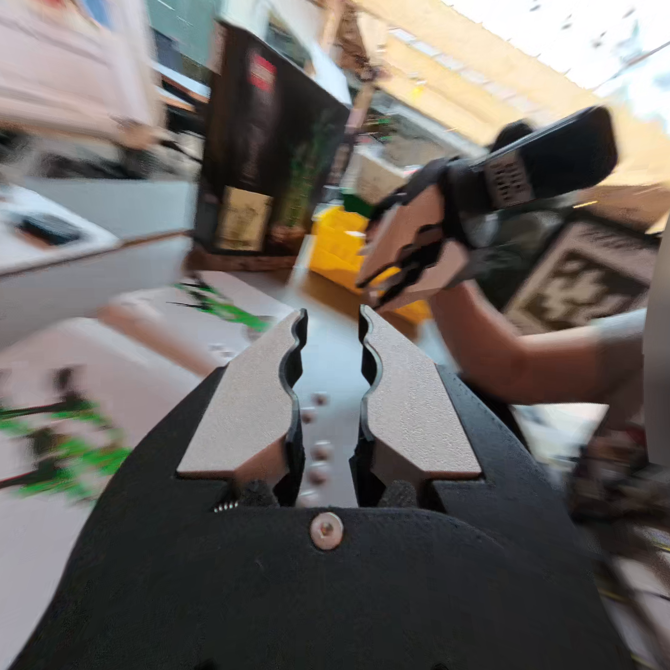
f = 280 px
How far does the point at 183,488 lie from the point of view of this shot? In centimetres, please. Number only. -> 6.1
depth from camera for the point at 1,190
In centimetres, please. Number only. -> 31.4
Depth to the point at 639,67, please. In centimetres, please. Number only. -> 419.9
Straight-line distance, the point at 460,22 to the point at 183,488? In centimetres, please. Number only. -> 722.6
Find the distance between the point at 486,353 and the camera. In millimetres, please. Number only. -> 385
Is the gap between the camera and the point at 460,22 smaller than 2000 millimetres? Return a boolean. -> false
